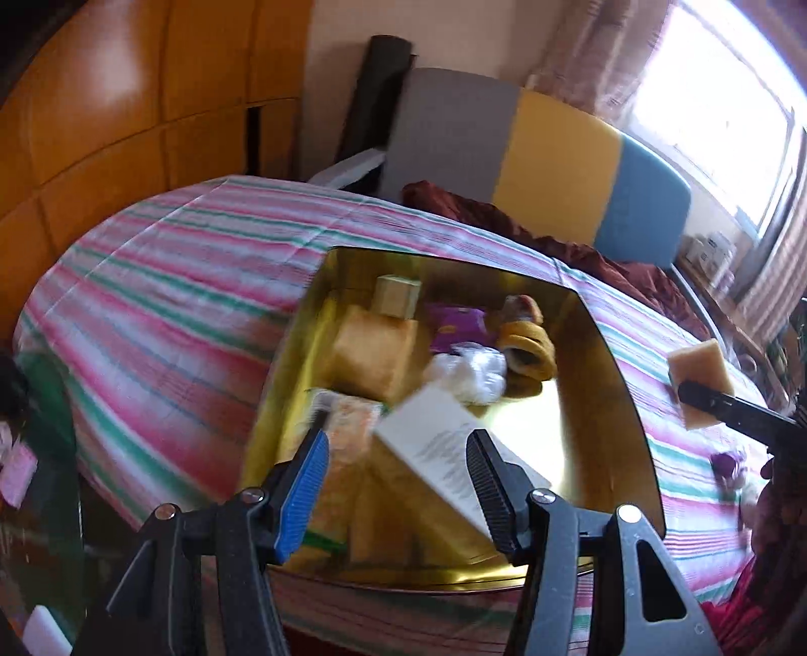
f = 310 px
If you covered the half of the photo that does show the part of the gold tray @ <612, 364>, which half would stay visible, right or left? Answer: Left.
Suppose the image is cut in two down the middle and only the left piece is saved. Is the part of the gold tray @ <612, 364> in the saved piece? Answer: No.
